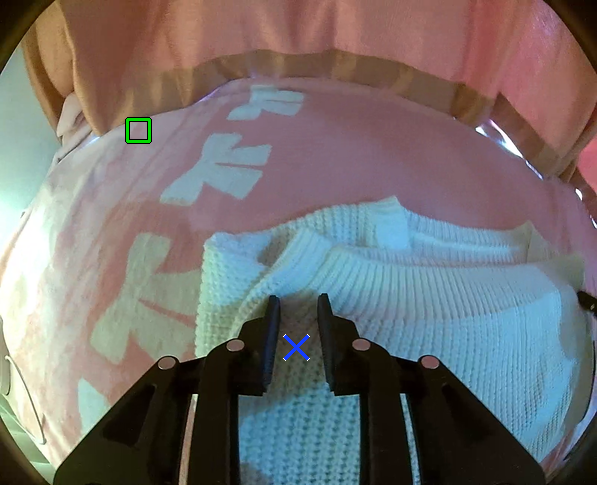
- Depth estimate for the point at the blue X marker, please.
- 4.1 in
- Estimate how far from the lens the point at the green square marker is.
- 10.5 in
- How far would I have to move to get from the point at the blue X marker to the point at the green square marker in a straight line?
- 14.9 in
